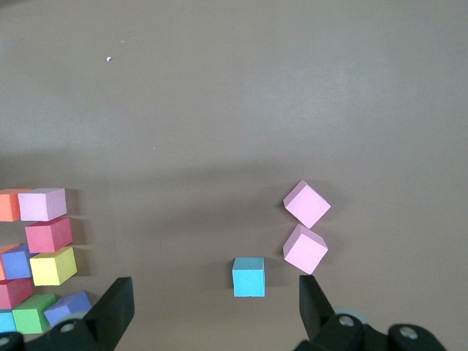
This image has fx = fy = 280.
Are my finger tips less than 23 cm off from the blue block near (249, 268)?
No.
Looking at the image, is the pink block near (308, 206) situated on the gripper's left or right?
right
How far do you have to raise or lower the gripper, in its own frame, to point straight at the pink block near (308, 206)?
Down: 3.7 cm.
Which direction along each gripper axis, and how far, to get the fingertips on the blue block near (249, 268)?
Right: 4.2 cm / down: 17.0 cm / forward: 38.4 cm.
